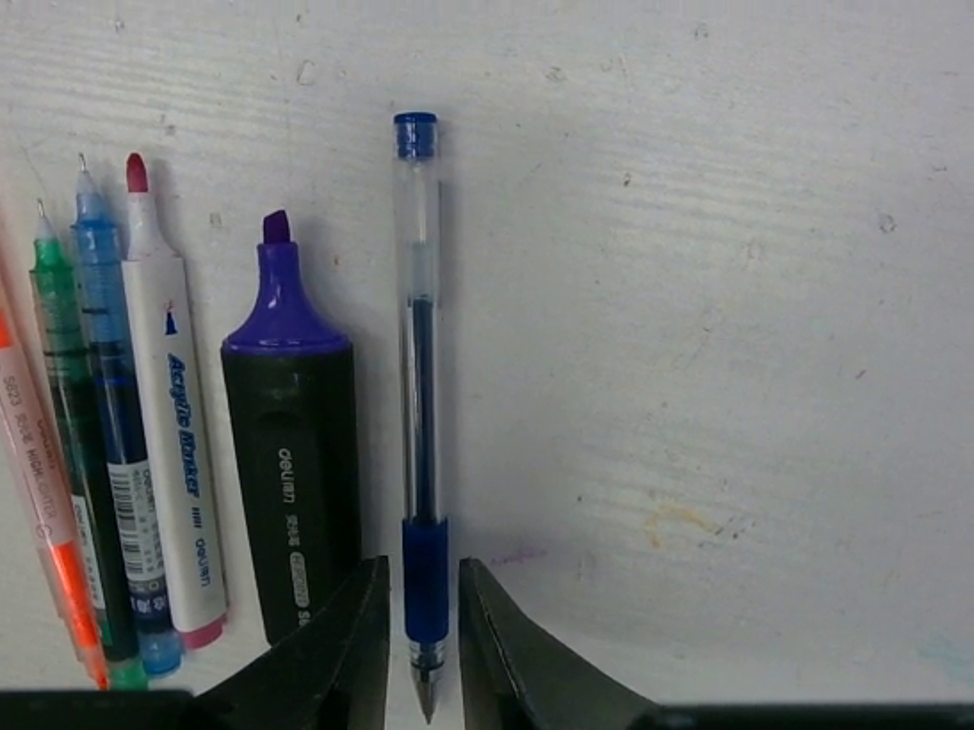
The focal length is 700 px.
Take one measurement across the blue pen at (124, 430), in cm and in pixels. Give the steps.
Real span ≈ 12.2 cm
Endpoints: (82, 155), (161, 673)
Apparent span = √((161 − 82)² + (673 − 155)²) = 524 px
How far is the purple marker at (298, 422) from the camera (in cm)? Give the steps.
Real span ≈ 2.6 cm
Endpoints: (234, 432), (355, 414)
Apparent span = √((355 − 234)² + (432 − 414)²) = 122 px
Depth = focal length × real span ÷ apparent span = 700 × 2.6 ÷ 122 = 14.9 cm
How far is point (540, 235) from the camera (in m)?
0.140
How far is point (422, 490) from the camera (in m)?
0.155
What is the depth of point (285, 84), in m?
0.136
